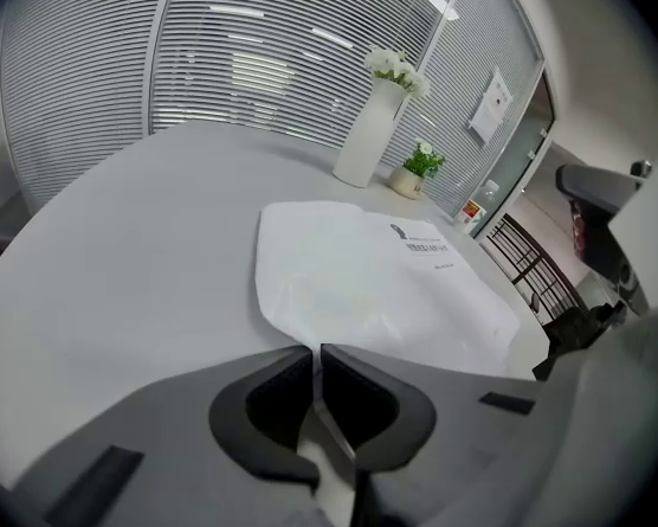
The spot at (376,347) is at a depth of 12.9 centimetres.
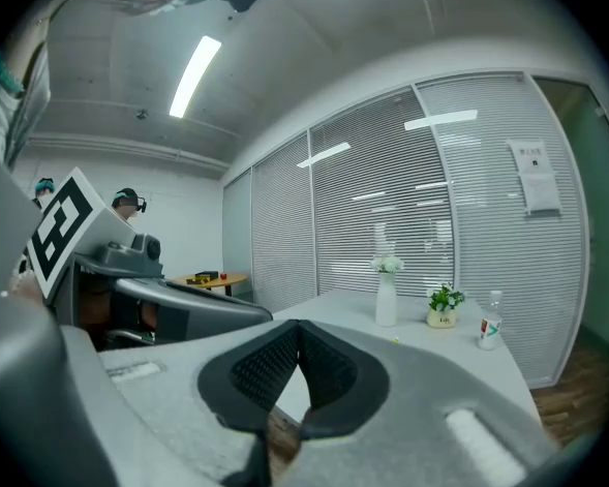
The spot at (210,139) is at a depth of 258.7 centimetres.
